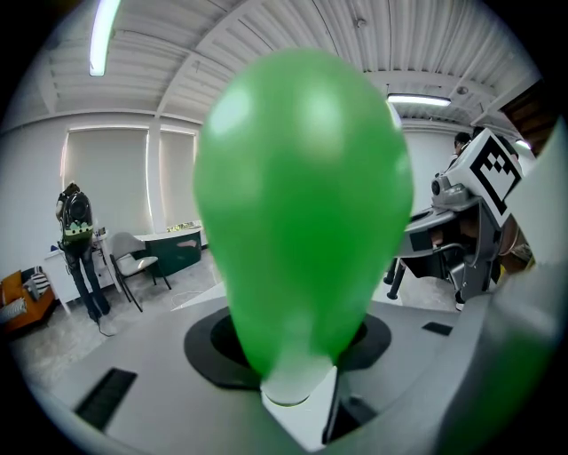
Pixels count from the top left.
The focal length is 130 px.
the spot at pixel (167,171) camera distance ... 1.89 m.
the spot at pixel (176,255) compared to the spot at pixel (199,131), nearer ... The spot at pixel (176,255).
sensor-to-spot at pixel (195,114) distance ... 1.84 m.
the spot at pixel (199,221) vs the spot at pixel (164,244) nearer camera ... The spot at pixel (164,244).
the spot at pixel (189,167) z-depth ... 2.24 m.
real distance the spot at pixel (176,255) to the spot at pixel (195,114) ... 2.59 m.
